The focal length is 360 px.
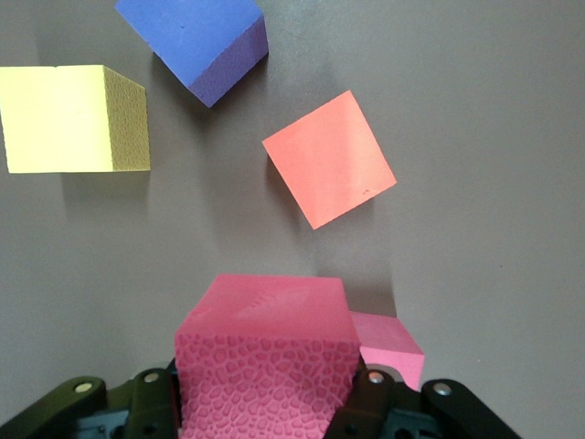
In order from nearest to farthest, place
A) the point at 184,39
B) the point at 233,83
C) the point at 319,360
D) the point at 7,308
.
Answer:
the point at 319,360, the point at 184,39, the point at 233,83, the point at 7,308

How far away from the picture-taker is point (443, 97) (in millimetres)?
264

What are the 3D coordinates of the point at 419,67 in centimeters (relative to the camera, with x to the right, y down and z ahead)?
(9.2, -11.6, 26.1)

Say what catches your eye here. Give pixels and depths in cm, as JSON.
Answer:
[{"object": "red block", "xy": [266, 361], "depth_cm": 11.2}, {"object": "yellow block", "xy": [74, 120], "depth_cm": 20.4}, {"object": "blue-purple block", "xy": [196, 41], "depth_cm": 19.9}, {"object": "orange block", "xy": [329, 170], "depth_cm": 21.2}]

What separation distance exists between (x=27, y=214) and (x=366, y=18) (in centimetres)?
29.6

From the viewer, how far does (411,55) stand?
26.0 cm

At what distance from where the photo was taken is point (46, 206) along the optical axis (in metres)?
0.271

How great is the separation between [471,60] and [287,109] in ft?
0.463

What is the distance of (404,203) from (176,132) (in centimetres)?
18.2

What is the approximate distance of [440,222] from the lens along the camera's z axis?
27.9cm

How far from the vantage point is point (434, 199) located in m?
0.276

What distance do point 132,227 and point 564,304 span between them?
0.356 meters

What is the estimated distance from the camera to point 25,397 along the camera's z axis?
29.5 centimetres

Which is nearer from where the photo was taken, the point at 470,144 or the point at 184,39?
the point at 184,39

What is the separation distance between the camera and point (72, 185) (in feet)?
0.883

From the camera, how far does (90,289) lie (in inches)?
11.09

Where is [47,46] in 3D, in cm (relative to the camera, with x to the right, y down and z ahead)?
(-17.9, -12.8, 25.4)

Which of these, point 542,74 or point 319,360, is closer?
point 319,360
